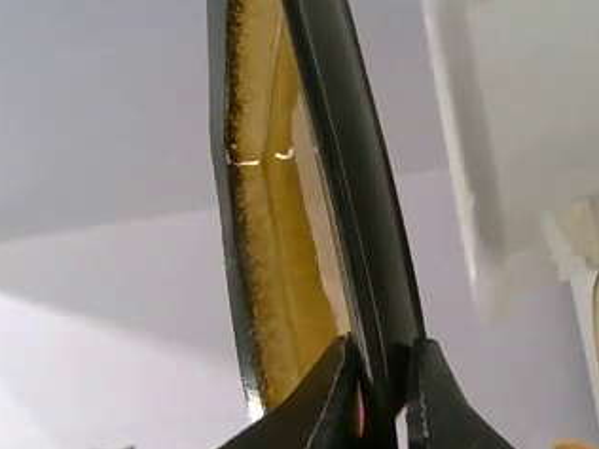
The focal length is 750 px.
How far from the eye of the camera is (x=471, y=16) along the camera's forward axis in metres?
0.287

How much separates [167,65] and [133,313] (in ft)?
1.457

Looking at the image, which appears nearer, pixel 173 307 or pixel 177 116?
pixel 177 116

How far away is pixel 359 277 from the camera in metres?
0.128

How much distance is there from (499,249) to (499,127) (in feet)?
0.179

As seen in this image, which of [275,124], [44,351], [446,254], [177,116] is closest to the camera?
[275,124]

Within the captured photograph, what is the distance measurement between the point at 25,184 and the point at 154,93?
272 mm

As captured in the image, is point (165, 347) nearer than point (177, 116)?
No

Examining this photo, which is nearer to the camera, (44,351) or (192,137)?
(192,137)

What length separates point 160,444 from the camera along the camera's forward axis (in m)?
1.026

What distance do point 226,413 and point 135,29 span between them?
53.8cm

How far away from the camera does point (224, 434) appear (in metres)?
1.010

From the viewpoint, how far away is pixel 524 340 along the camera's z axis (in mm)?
944

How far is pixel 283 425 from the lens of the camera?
0.094m

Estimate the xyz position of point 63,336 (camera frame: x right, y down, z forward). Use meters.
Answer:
(-0.327, 0.159, 1.097)

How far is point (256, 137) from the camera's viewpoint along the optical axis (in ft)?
0.933

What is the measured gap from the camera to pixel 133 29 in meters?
0.692

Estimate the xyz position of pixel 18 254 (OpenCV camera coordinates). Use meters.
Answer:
(-0.401, 0.046, 1.146)

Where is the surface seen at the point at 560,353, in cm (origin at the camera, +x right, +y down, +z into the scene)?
(33.9, 16.8, 92.5)

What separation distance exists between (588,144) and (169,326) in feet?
2.793

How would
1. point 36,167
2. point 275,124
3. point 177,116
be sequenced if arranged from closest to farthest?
point 275,124
point 177,116
point 36,167

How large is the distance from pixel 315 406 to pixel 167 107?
29.59 inches

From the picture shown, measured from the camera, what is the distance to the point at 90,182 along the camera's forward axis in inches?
38.86
